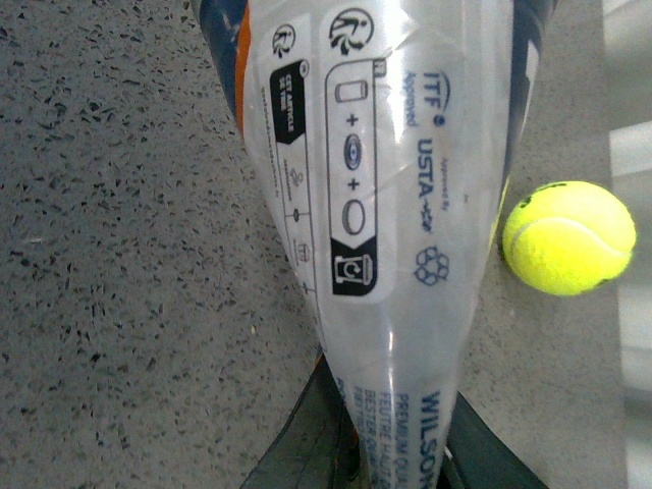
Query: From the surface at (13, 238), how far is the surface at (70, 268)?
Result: 1.7 centimeters
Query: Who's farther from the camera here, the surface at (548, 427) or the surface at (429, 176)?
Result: The surface at (548, 427)
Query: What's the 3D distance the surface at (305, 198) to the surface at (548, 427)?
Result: 30.1 centimeters
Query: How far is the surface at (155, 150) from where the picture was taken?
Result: 14.1 centimeters
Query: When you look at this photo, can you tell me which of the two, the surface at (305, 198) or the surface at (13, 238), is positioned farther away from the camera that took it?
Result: The surface at (13, 238)
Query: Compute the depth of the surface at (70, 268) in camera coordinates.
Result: 12.5 centimeters
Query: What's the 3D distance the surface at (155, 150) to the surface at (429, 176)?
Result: 11.5 centimeters
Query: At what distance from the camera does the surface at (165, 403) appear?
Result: 13.8 centimeters
